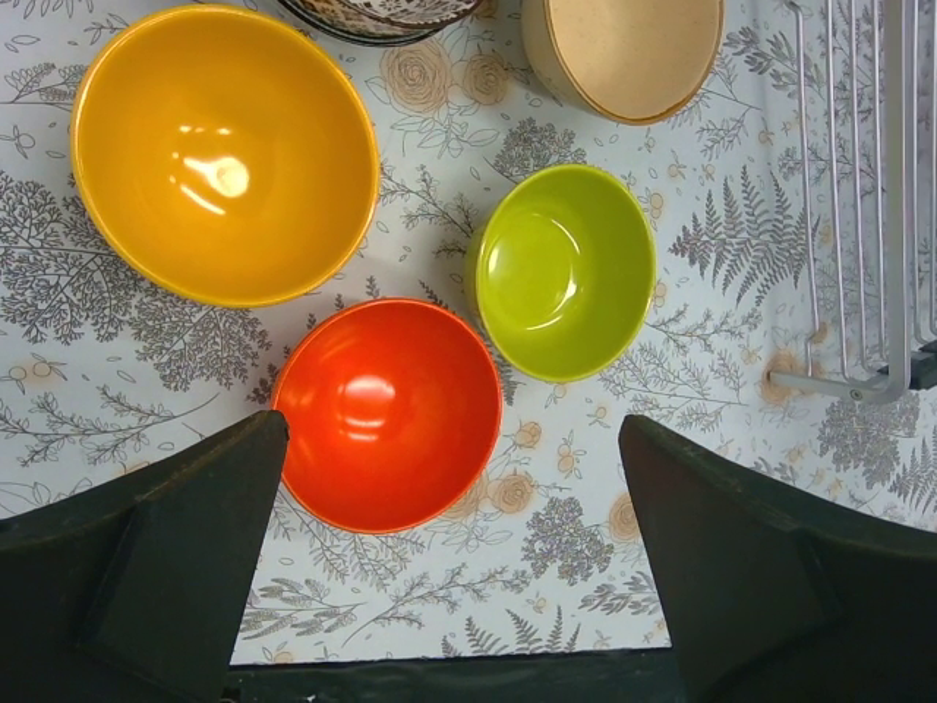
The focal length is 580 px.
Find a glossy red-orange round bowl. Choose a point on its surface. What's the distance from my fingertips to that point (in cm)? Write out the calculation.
Where the fingertips would meet: pixel (451, 426), depth ≈ 14.9 cm
Glossy red-orange round bowl: pixel (388, 394), depth ≈ 30.1 cm
Forward = object depth - fingertip depth = 30.1 - 14.9 = 15.2 cm
Right of the fingertips ≈ -3.4 cm
Down from the fingertips ≈ 0.2 cm
Distance = sqrt(forward^2 + right^2 + down^2) = sqrt(15.2^2 + (-3.4)^2 + 0.2^2) = 15.6 cm
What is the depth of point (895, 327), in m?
0.359
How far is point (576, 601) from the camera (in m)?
0.411
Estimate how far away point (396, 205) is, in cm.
30.6
